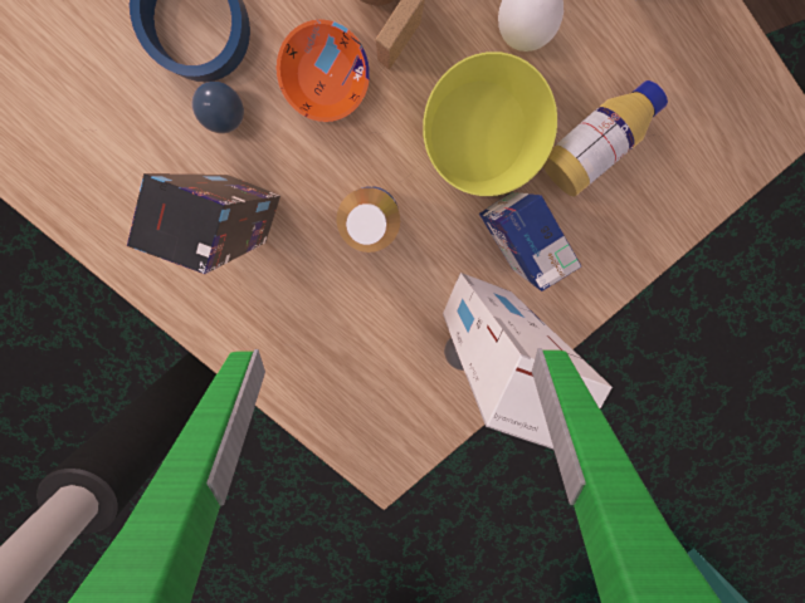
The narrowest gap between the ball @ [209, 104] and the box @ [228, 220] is 4 cm.
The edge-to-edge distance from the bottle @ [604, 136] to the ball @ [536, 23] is 7 cm.
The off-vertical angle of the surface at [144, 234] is 90 deg.
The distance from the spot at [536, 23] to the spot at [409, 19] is 10 cm.
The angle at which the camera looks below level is 74 deg.
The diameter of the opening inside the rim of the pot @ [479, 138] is 11 cm.
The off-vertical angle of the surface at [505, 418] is 90 deg.
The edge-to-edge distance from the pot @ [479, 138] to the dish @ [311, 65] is 6 cm.
